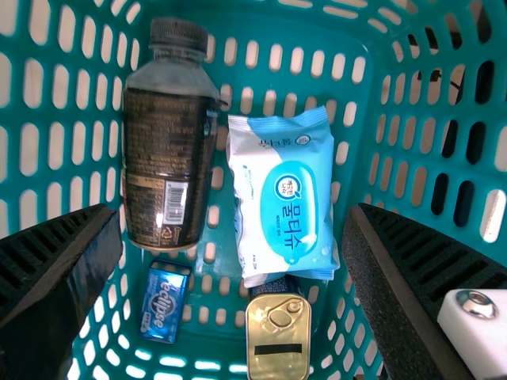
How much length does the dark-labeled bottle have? 0.164 m
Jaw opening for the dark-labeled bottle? 0.063 m
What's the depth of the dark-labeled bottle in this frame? 0.209 m
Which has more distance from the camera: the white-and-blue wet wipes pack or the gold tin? the gold tin
